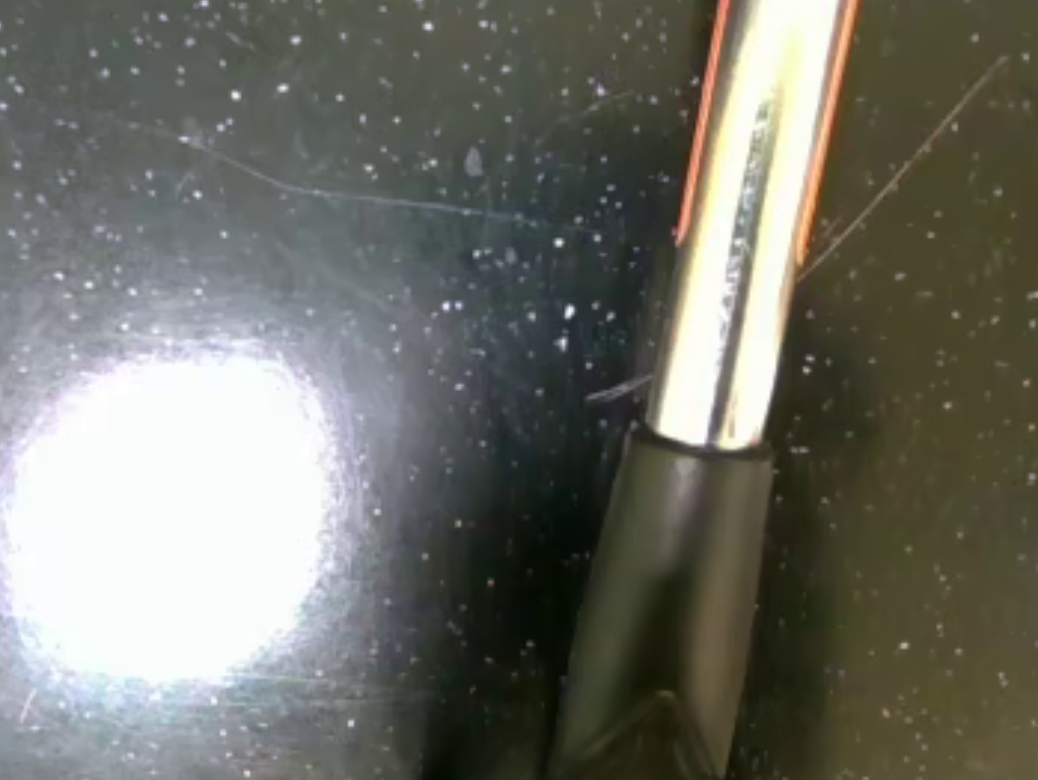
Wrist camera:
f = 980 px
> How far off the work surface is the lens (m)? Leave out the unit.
0.087
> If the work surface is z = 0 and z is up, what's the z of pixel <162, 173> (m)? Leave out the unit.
0.000
